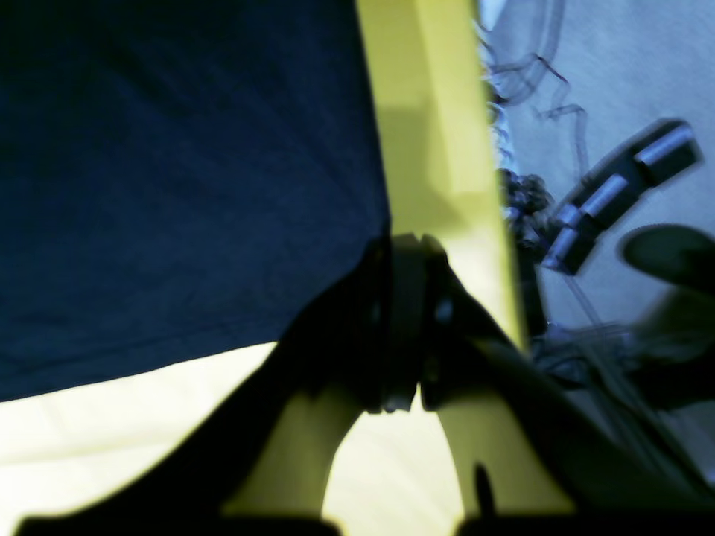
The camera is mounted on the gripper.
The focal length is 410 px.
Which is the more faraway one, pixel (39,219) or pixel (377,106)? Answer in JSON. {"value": "pixel (39,219)"}
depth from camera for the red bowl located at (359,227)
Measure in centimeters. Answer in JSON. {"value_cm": null}
